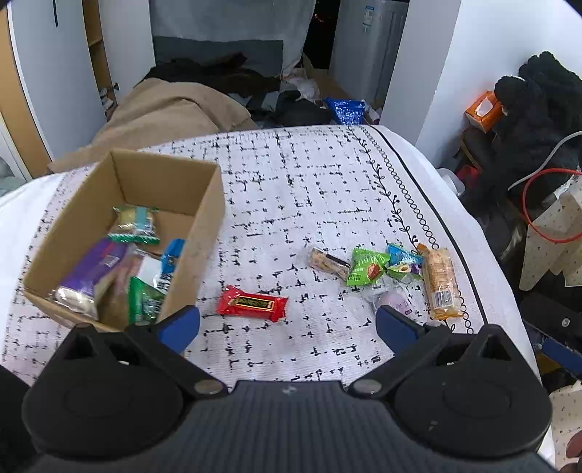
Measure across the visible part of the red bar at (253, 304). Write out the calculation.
Actual span ≈ 7.0 cm
Endpoints: (220, 299), (285, 309)
Apparent span = √((285 - 220)² + (309 - 299)²) = 66 px
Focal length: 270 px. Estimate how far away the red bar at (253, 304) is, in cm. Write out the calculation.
Depth = focal length · actual span / apparent span = 270 · 7.0 / 66 = 28.6 cm
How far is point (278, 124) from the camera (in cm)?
129.8
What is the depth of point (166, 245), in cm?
31.0
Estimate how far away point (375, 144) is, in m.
0.466
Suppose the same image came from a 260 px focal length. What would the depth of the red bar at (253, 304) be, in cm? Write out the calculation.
Depth = focal length · actual span / apparent span = 260 · 7.0 / 66 = 27.6 cm
